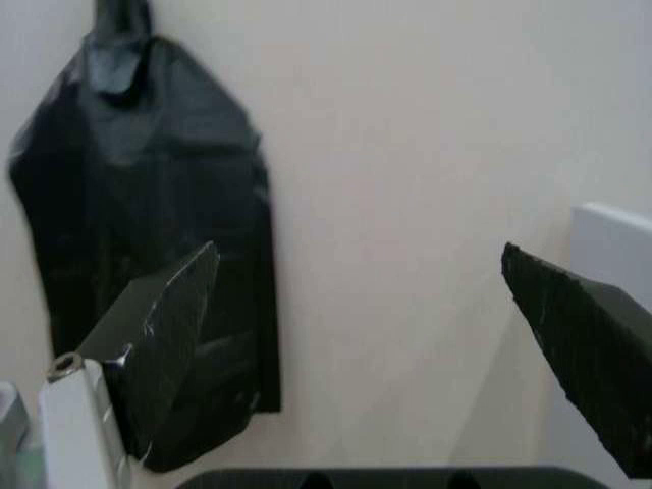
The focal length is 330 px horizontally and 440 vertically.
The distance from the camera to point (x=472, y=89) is thirty-nine centimetres.
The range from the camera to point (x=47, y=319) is forty-seven centimetres.
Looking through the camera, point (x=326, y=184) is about forty-two centimetres away.
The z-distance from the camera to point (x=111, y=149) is thirty-six centimetres.
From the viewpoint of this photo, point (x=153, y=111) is thirty-five centimetres away.
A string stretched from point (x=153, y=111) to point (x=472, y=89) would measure thirty-seven centimetres.
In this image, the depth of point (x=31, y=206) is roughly thirty-nine centimetres.
